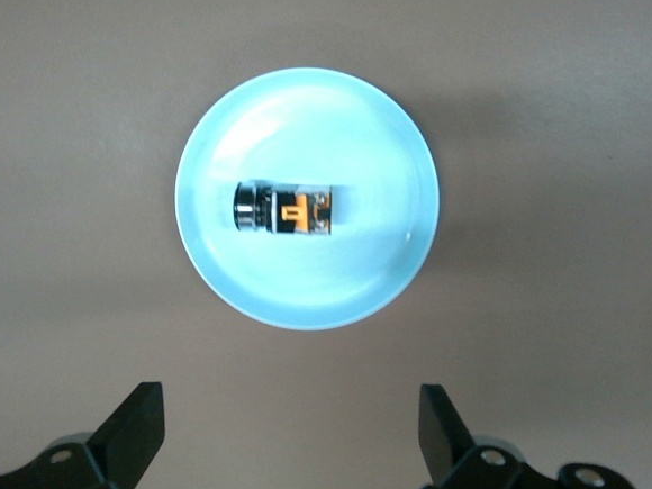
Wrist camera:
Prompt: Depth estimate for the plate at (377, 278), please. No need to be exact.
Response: 33cm.

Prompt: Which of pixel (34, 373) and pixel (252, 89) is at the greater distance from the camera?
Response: Pixel (34, 373).

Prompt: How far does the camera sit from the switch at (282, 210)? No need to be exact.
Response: 29cm.

